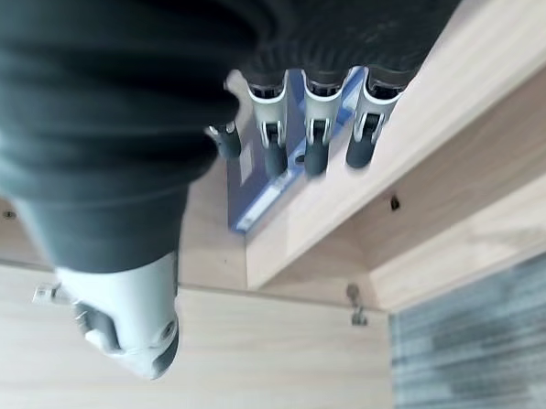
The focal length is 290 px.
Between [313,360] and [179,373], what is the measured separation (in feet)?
0.867

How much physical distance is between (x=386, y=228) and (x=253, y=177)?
1.201ft

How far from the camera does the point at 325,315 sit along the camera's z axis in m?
0.594

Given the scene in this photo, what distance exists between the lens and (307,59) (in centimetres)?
7.6

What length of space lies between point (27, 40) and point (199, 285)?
0.462 metres

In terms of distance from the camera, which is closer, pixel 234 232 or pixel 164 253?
pixel 164 253

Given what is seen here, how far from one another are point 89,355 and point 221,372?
0.192 metres

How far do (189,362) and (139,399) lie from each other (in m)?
0.077

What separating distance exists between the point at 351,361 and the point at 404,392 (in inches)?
5.34

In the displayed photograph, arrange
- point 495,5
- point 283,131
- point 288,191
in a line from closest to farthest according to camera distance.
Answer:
point 283,131 < point 495,5 < point 288,191

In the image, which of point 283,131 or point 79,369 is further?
point 79,369

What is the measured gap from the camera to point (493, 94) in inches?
9.82

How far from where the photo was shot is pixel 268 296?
20.92 inches

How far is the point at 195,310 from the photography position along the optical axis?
1.461 feet

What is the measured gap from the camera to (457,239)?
0.569m

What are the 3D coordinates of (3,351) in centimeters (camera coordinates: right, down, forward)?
(-31.0, 16.9, 30.2)

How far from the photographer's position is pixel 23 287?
33.3 centimetres

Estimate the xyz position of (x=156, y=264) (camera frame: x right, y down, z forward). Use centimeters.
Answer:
(-2.8, 1.5, 6.7)

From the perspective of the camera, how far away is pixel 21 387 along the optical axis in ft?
0.989

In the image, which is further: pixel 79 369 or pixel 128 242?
pixel 79 369

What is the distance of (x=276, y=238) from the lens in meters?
0.454

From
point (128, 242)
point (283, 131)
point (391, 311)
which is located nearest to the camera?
point (128, 242)

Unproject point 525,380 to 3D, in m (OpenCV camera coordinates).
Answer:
(0.420, 0.293, 0.466)
